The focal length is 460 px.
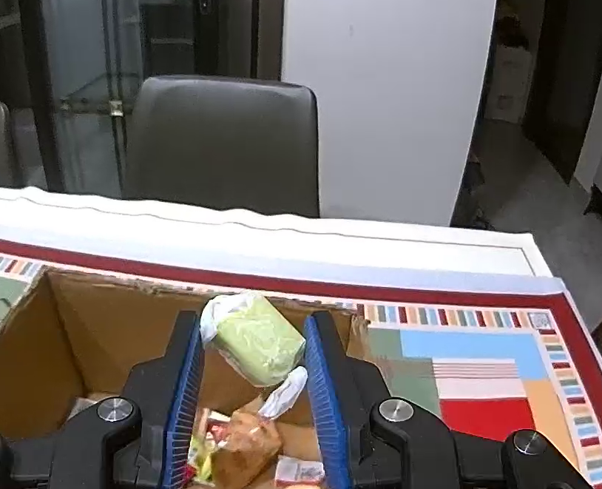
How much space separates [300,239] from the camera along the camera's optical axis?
618 mm

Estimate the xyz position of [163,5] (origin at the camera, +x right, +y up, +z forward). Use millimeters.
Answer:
(-418, 743, 1237)

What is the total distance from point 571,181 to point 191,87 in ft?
8.108

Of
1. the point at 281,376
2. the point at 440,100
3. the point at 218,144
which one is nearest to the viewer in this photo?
the point at 281,376

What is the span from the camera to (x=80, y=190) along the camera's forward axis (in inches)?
66.76

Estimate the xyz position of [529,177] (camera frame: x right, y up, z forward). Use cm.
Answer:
(139.3, 36.8, 249.6)

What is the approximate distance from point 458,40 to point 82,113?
130.0 cm

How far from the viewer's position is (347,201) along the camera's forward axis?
4.804 ft

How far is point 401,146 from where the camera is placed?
1.338 metres

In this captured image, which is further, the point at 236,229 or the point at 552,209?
the point at 552,209

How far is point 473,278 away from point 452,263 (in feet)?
0.125

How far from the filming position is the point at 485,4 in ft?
3.493

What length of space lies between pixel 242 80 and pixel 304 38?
422 mm

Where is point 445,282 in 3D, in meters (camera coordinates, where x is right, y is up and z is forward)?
(0.185, -0.051, 0.562)

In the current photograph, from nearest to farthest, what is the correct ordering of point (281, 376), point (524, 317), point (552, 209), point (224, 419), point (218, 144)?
point (281, 376) < point (224, 419) < point (524, 317) < point (218, 144) < point (552, 209)

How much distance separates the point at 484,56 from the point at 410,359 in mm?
1034

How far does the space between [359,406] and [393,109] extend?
4.213 ft

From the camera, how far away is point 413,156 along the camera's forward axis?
1.357m

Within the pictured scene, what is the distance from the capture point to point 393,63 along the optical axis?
3.908ft

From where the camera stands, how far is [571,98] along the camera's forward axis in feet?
8.032

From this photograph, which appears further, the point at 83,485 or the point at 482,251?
the point at 482,251

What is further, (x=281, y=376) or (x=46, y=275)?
(x=46, y=275)

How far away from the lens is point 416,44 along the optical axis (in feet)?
3.785
